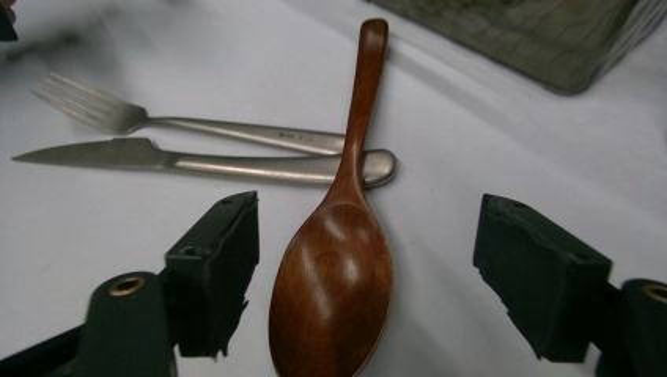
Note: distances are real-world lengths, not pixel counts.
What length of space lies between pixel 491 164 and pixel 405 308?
6.8 centimetres

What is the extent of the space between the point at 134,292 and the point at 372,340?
7.3 cm

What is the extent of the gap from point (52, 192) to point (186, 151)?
8.3cm

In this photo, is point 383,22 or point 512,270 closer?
point 512,270

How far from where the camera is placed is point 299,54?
0.204m

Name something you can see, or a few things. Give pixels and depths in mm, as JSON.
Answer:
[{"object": "wooden spoon", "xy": [334, 275], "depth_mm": 116}]

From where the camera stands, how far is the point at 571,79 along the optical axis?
14.1 cm

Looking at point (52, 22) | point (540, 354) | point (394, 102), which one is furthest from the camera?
point (52, 22)

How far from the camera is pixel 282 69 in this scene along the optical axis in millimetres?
201

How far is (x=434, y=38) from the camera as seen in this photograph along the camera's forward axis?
0.606 ft

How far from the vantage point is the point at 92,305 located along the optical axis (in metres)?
0.057

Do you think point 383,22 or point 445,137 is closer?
point 445,137

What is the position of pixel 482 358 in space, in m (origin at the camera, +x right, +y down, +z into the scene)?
(0.046, 0.053, 0.106)

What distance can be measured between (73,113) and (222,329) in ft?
0.662

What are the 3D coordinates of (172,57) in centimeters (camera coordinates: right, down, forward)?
(-11.1, -9.1, 23.5)

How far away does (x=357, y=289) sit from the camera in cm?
11.3

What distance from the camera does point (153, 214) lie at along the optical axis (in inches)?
6.51

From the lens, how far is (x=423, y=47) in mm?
183
